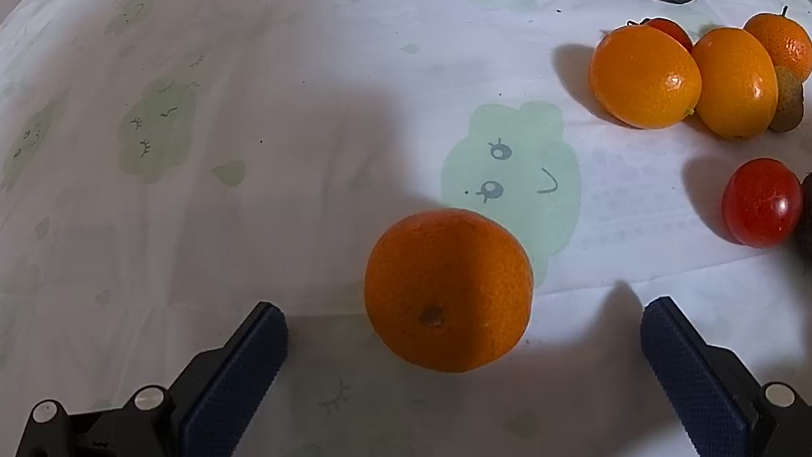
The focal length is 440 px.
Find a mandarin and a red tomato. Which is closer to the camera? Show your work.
Mandarin: pixel (450, 283), depth ≈ 8.7 cm
Red tomato: pixel (760, 206), depth ≈ 11.2 cm
Depths: 8.7 < 11.2
Closer: mandarin
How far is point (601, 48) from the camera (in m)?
0.14
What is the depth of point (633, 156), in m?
0.15
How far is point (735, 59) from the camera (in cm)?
13.3
